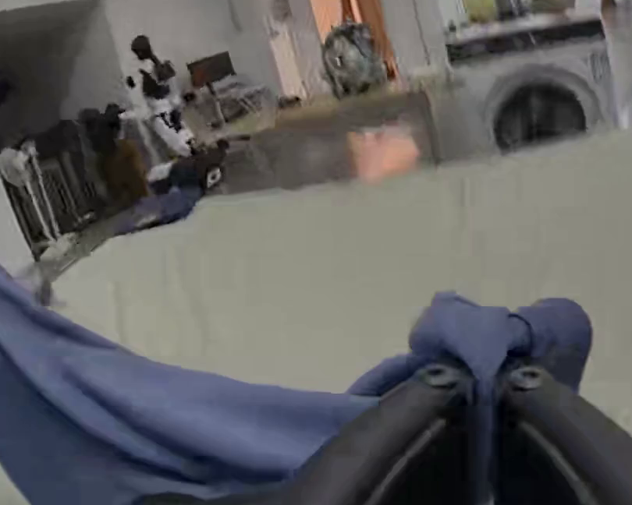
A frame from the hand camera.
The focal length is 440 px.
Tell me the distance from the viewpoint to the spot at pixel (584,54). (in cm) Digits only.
118

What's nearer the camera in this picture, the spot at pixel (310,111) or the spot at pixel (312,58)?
spot at pixel (310,111)

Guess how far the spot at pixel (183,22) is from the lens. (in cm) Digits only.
555

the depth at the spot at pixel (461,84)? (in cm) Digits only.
142

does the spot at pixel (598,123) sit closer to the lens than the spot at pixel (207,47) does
Yes

